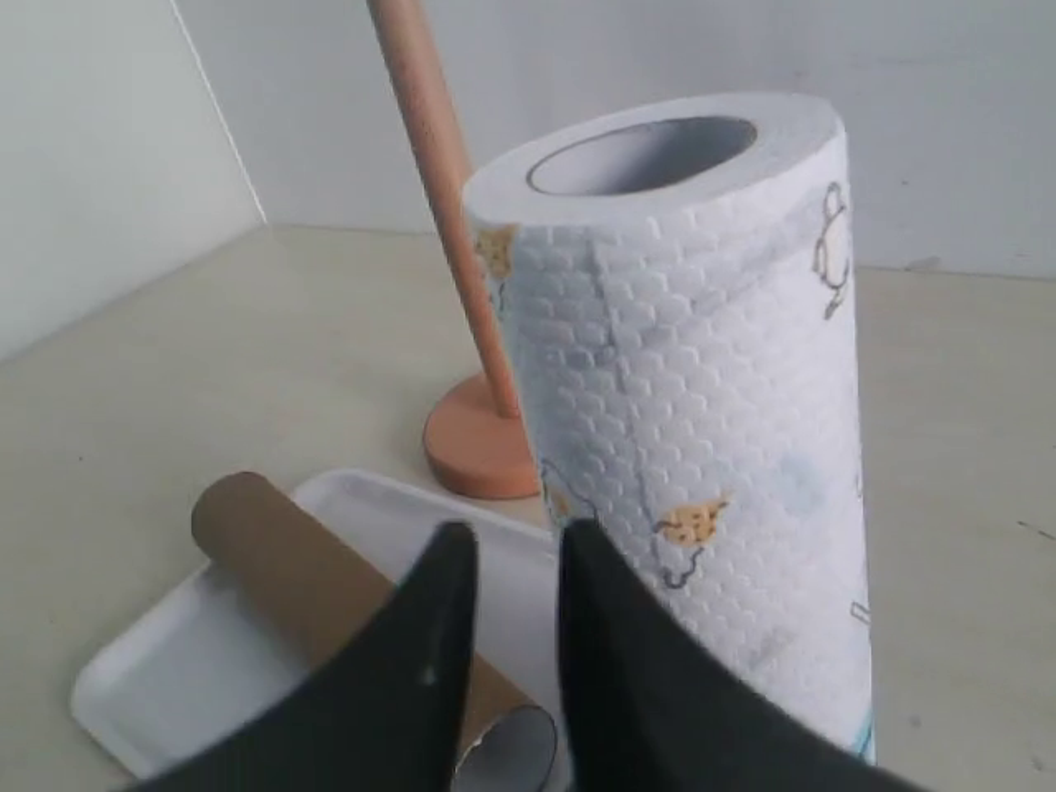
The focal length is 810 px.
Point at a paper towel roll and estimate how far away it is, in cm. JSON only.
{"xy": [665, 243], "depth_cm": 15.0}
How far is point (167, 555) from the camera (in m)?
0.506
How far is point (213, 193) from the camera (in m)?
1.052
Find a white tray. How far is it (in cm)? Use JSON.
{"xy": [200, 664], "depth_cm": 41.3}
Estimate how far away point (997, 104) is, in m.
0.506
